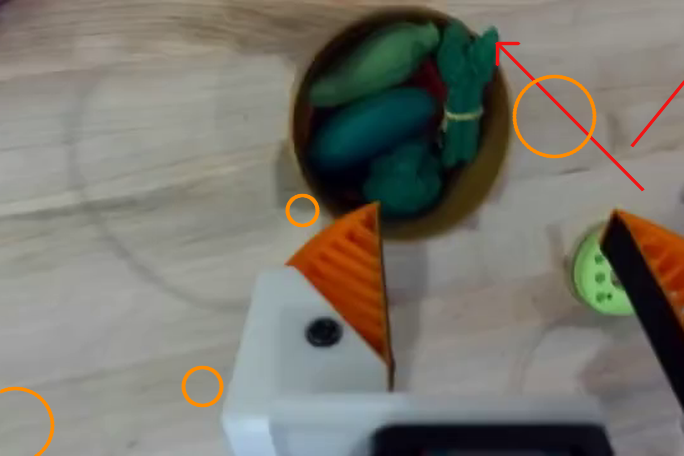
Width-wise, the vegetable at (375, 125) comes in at 36 mm.
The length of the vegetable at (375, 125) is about 88 mm.
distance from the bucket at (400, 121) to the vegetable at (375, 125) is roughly 17 mm
